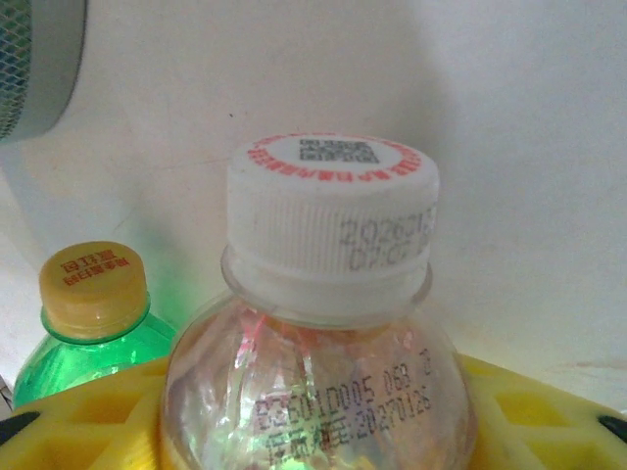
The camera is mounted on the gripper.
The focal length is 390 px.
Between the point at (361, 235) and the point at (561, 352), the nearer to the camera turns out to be the point at (361, 235).
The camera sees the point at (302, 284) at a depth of 5.8 centimetres.
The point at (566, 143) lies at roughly 6.5 centimetres from the camera.
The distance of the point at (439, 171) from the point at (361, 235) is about 3.4 centimetres.
